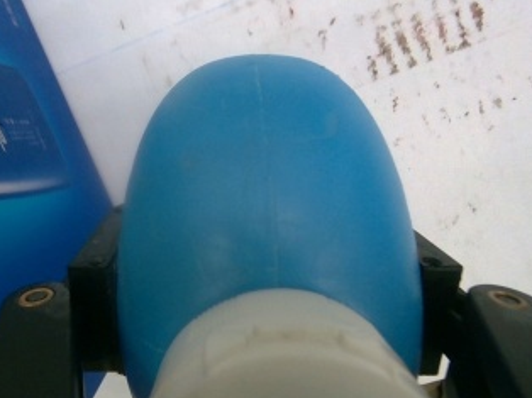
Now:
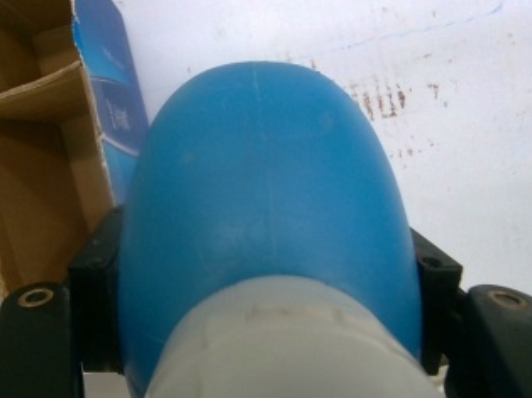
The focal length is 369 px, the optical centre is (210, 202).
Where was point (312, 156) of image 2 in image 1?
moved
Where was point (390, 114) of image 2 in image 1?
[460, 44]
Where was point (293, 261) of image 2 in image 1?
moved
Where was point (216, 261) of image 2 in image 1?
moved
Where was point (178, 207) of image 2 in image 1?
moved
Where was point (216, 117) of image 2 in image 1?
moved
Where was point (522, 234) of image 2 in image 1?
out of view
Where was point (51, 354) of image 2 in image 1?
on the gripper
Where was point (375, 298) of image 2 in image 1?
on the gripper
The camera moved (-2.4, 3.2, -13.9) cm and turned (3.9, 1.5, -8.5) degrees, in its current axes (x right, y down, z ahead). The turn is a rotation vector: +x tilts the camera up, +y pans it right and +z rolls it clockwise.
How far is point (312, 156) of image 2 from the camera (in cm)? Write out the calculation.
Same point in image 1: it moved, so can't triangulate
Depth ≈ 7.5 cm
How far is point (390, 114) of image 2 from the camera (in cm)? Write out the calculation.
Same point in image 1: (460, 44)
Lens distortion: small
Corrected for the turn = (460, 44) rotated by (-3.9, -1.5, 8.5) degrees = (459, 111)
Shift in x = 459 - 390 = 69 px
Pixels from centre = 459 - 210 = 249 px
Depth = (focal length * move right - pixels from centre * move ahead) / shift = (369 * (-2.4) - 249 * (-13.9)) / 69 = (-885.6 - (-3461.1)) / 69 = 2575.5 / 69 = 37.3 cm
